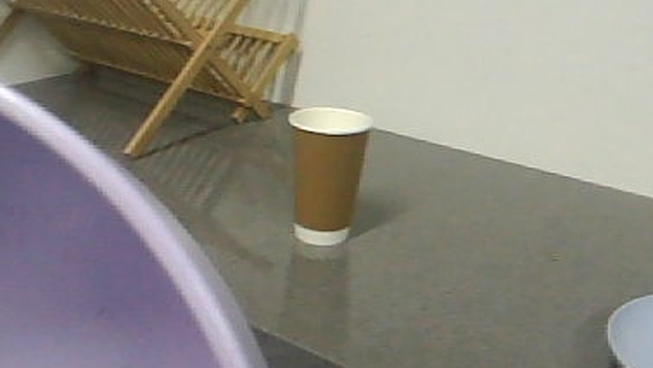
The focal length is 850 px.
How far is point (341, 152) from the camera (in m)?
0.878
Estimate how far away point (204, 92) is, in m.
1.356
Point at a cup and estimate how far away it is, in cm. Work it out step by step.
Pixel: (330, 135)
Opposite edges: (330, 107), (330, 244)
Size in pixels = 244 - 107 = 137 px
Physical size ≈ 15.2 cm
Depth = focal length * physical size / size in pixels = 850 * 15.2 / 137 = 94.3 cm
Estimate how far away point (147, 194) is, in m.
0.101
